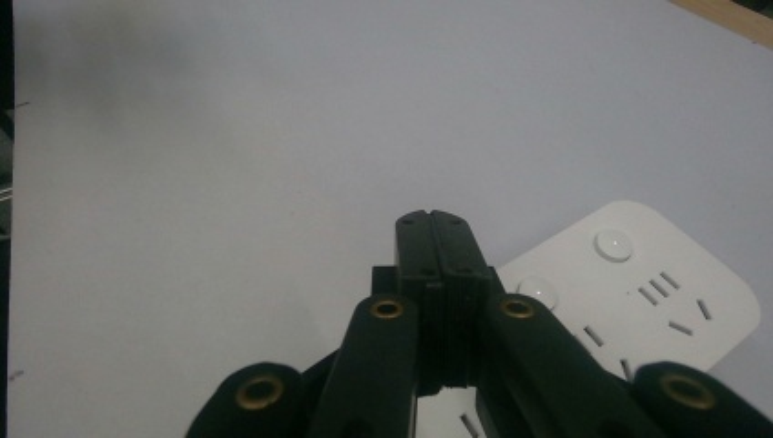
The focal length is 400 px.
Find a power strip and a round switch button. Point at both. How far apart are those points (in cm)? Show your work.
Power strip: pixel (653, 305), depth ≈ 14.4 cm
Round switch button: pixel (613, 243), depth ≈ 15.9 cm
Difference across the image ≈ 2.3 cm
Depth difference = 15.9 - 14.4 = 1.5 cm
Straight-line distance = sqrt(difference across the image^2 + depth difference^2) = sqrt(2.3^2 + 1.5^2) = 2.7 cm
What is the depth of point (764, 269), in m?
0.191
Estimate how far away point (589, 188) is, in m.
0.220
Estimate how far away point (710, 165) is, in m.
0.231
